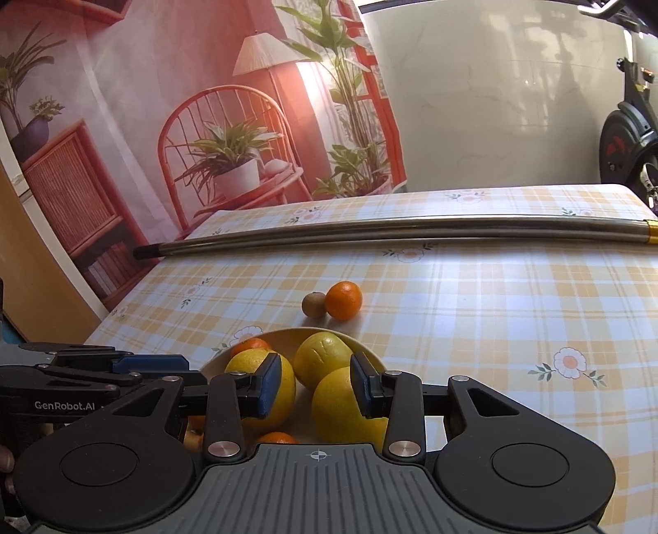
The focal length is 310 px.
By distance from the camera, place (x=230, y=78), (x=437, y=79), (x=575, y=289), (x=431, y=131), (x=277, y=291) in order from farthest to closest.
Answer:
(x=431, y=131) > (x=437, y=79) > (x=230, y=78) > (x=277, y=291) > (x=575, y=289)

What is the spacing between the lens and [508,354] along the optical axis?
0.204 meters

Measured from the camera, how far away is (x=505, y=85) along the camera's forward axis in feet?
2.928

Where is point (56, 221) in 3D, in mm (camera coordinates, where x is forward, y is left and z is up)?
(553, 647, 165)

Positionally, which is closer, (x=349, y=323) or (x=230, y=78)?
(x=349, y=323)

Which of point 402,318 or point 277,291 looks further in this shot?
point 277,291

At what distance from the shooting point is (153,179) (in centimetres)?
68.8

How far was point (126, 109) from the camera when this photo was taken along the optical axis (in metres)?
0.568

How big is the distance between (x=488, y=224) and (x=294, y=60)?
83.7cm

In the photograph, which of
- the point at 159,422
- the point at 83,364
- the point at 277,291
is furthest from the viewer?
the point at 277,291

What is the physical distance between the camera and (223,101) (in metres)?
0.715

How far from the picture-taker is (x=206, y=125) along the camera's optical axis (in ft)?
2.347

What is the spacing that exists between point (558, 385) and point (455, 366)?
8.7 cm

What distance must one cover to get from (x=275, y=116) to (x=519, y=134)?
1040 mm

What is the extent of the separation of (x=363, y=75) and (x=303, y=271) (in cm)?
95.7

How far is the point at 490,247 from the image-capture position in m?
0.309

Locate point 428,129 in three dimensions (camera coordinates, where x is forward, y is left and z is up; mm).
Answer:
(1157, -499, 696)

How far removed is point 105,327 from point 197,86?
0.649 meters

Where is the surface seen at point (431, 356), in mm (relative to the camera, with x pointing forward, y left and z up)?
(233, -94, -56)

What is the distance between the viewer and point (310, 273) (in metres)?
0.381

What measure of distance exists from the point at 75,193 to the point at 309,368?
2.447ft

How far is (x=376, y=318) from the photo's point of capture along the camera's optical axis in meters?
0.286

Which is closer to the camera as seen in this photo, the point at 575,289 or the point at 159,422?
the point at 159,422
